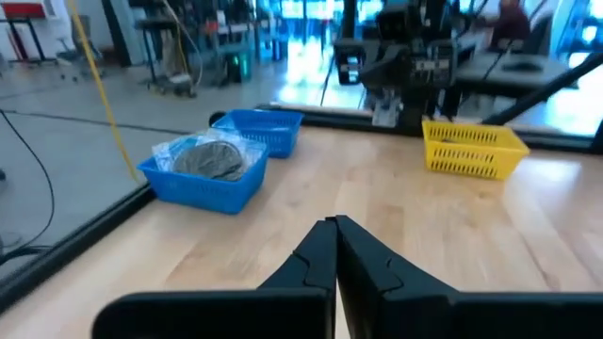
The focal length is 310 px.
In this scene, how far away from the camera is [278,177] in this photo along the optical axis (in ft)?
1.635

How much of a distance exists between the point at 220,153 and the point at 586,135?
710mm

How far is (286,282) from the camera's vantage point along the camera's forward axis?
0.062 m

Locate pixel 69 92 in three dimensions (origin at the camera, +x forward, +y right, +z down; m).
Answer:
(3.702, -2.880, -0.984)

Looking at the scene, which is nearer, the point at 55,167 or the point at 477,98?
the point at 477,98

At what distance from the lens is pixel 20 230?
151.7cm

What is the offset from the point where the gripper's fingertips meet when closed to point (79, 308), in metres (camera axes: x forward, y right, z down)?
(0.172, -0.219, 0.107)

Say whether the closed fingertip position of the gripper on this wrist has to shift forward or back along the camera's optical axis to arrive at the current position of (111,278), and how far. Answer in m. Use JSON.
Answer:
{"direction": "forward", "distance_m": 0.203}

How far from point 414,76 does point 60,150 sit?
2.821 meters

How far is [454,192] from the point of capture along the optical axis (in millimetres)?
456

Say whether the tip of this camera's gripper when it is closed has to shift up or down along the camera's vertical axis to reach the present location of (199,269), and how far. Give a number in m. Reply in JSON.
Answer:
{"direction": "down", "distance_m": 0.084}

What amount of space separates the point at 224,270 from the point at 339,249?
26.8cm

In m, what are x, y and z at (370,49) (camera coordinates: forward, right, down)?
(0.439, 0.096, -0.178)

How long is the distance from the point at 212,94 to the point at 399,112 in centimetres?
327.2

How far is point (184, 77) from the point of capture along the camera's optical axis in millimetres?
3902

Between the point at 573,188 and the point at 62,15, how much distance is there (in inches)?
224.97

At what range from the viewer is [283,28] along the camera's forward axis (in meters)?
3.940

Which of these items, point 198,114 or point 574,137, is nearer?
point 574,137

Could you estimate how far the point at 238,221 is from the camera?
397 millimetres

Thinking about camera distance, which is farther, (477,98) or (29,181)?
(29,181)

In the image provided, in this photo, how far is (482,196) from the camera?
1.462ft

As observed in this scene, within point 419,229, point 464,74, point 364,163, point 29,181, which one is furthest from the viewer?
point 29,181

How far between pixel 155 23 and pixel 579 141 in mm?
4142

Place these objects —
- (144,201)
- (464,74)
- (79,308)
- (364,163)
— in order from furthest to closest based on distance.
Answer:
(464,74) → (364,163) → (144,201) → (79,308)

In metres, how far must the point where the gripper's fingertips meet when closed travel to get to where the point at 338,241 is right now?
0.024

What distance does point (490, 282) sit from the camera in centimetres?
30.6

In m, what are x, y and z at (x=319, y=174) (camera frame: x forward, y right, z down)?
(0.507, 0.026, 0.003)
